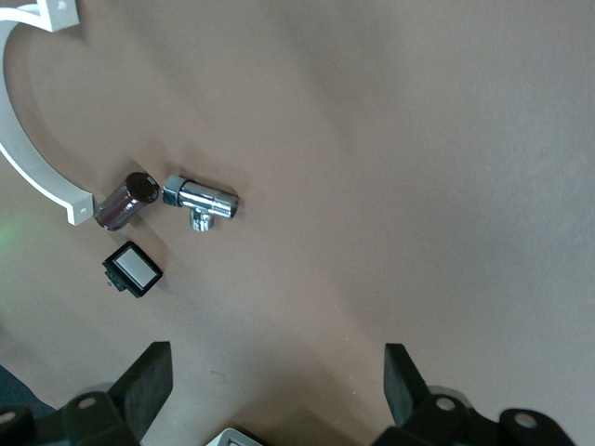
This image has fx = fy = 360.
Prompt: Along the viewing direction, how far away is pixel [158, 128] (cm)?
Response: 28.3 cm

Prompt: Guess how far pixel [369, 242] is from the lens. I need it in cm.
Response: 28.1 cm

Prompt: From this vantage point, how far off is pixel [16, 73] (cm)?
Response: 29.6 cm

Prompt: How far into the scene is pixel [539, 304], counting from the camera (cm)?
Response: 26.6 cm

Prompt: Please identify which of pixel [60, 220] and pixel [220, 102] is nearest the camera.
Response: pixel [220, 102]

Prompt: Find the real distance, not the image one, between pixel [369, 242] and pixel [16, 73]. I need it in cm.
Response: 32.0 cm

